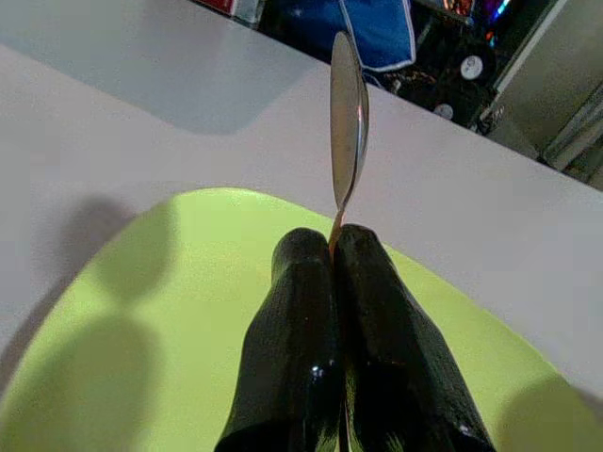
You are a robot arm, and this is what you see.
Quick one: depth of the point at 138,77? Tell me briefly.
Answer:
Roughly 32.3 centimetres from the viewpoint.
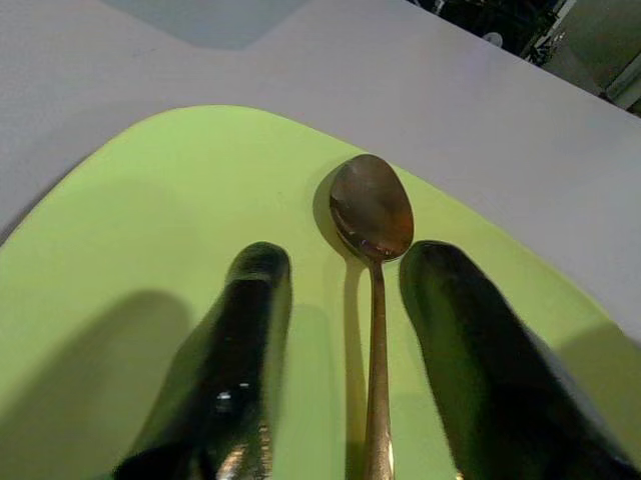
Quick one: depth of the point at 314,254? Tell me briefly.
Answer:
Roughly 16.0 centimetres from the viewpoint.
